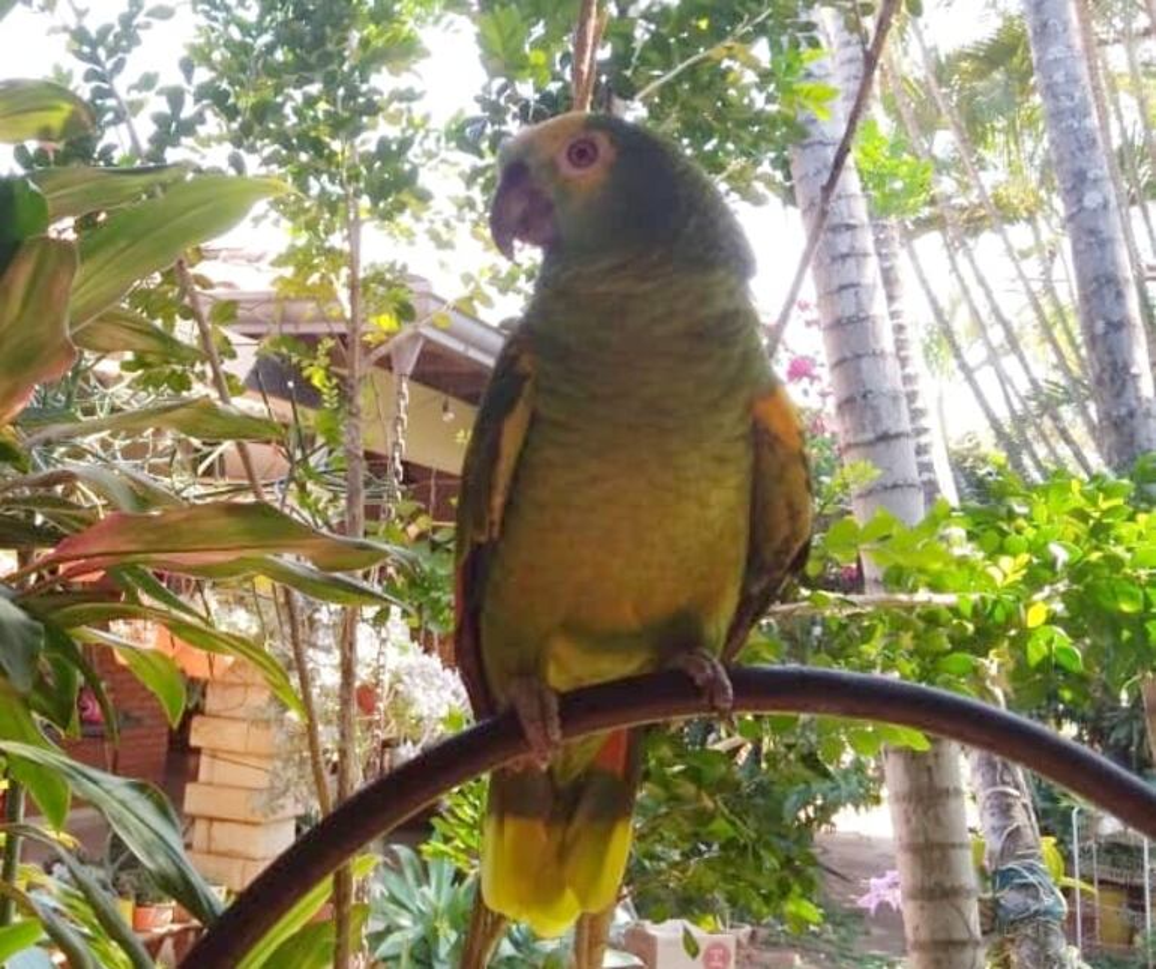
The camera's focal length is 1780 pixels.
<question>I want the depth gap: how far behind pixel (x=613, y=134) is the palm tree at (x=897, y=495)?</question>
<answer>156 cm.</answer>
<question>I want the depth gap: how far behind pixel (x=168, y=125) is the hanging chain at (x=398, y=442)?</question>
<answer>73 cm.</answer>
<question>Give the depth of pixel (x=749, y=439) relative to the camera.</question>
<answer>332 cm.</answer>
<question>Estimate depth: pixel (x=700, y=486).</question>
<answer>320 cm.</answer>
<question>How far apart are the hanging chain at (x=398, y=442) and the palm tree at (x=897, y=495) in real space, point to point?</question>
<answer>139 cm.</answer>
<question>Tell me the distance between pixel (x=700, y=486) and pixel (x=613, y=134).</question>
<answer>70 cm.</answer>
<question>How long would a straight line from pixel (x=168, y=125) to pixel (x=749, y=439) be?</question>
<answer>156 cm.</answer>
